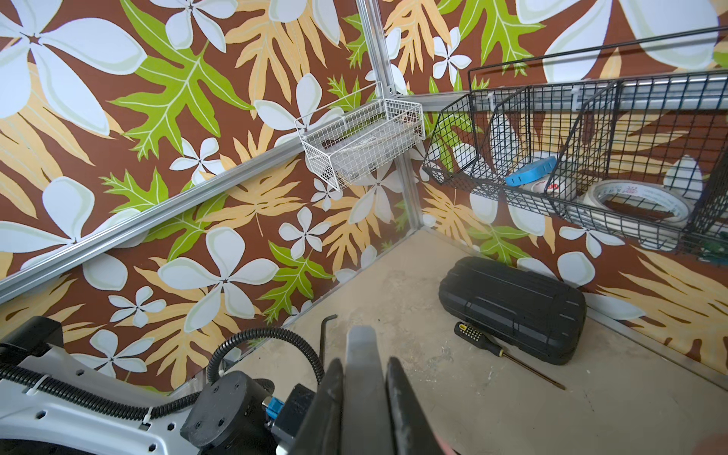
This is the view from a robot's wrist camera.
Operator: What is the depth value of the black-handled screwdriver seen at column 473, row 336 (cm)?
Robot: Around 51.2 cm.
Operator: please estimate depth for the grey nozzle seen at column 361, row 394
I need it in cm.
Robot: 7.3 cm or so.
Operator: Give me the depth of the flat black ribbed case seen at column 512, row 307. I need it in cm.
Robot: Approximately 48.5 cm.
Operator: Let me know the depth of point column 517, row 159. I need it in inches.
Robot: 19.6 in from the camera.
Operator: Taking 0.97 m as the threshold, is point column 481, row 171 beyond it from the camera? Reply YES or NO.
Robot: NO
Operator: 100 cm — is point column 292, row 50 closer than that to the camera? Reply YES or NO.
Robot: YES
